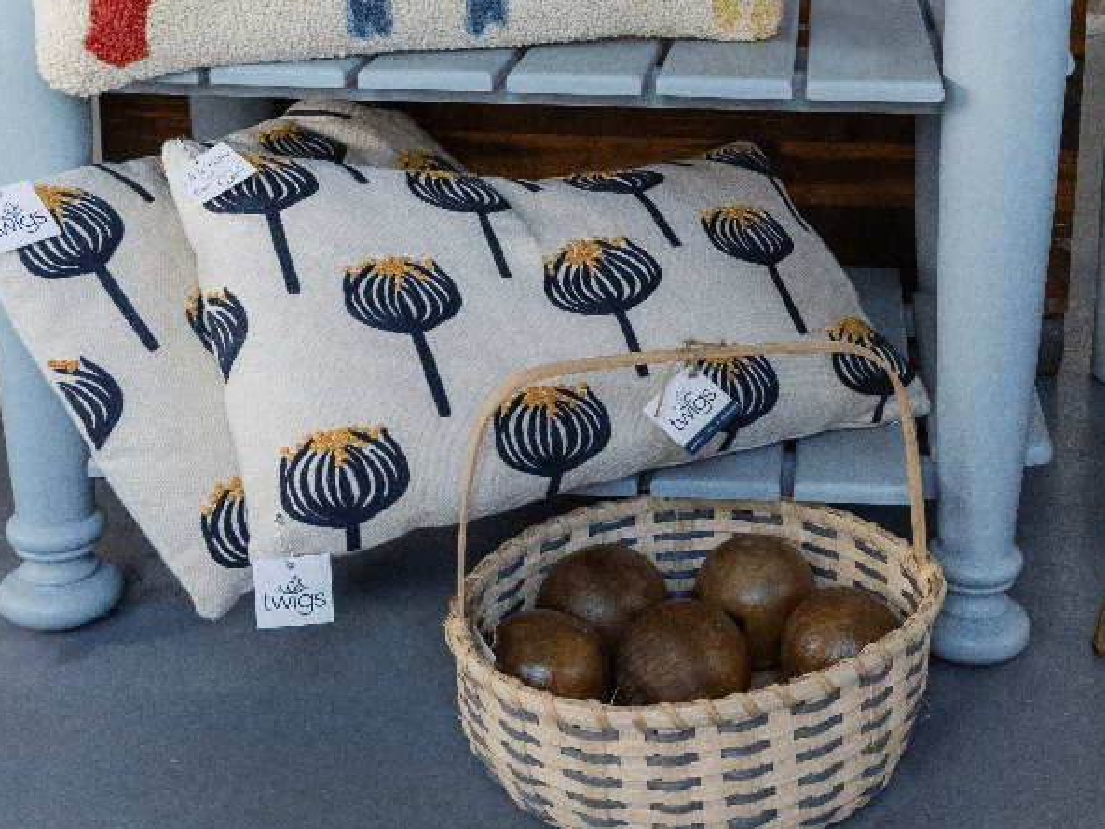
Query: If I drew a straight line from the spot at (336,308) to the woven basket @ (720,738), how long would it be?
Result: 1.4 feet
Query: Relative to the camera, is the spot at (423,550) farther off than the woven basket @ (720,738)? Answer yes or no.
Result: Yes
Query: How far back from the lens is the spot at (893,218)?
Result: 8.2 feet
